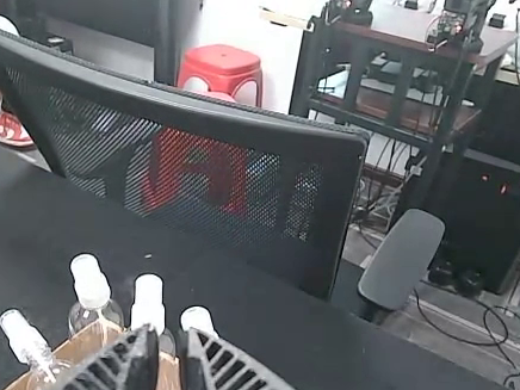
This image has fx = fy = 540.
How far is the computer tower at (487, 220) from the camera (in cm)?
149.8
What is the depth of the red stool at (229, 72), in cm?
189.3
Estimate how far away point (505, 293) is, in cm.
147.4
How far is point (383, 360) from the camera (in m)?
0.47
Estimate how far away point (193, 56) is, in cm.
186.6
